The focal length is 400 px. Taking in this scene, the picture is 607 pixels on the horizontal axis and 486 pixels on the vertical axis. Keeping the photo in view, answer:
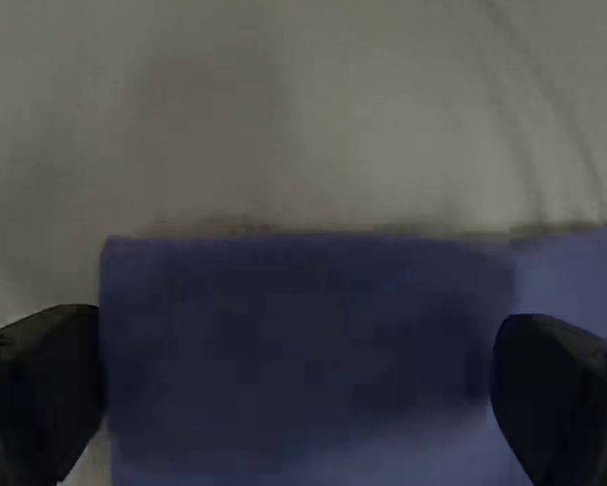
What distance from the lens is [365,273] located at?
121 mm

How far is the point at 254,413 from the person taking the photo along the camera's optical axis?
0.358 ft

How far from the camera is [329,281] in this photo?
0.391 ft

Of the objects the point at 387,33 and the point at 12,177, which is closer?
the point at 12,177

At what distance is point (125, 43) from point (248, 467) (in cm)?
14.1

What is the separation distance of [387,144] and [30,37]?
13.6 cm

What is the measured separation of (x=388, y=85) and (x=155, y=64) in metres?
0.08

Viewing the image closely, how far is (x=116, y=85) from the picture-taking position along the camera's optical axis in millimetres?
116

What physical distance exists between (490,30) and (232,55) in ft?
0.37

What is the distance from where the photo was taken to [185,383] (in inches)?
4.17

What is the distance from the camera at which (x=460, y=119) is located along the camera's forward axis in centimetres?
13.4

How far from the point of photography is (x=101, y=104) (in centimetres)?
11.4

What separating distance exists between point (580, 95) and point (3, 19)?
252 millimetres

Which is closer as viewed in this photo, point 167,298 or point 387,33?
point 167,298

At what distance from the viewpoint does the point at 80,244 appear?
4.17 inches

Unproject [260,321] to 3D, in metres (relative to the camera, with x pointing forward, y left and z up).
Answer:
(0.115, 0.012, -0.023)

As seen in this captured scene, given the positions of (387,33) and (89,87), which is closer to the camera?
(89,87)

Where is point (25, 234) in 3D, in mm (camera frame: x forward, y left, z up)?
(103, 82, -2)

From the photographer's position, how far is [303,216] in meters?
0.12

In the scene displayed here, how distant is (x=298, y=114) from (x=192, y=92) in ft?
0.12

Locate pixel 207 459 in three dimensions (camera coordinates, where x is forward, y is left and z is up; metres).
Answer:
(0.105, 0.026, -0.063)
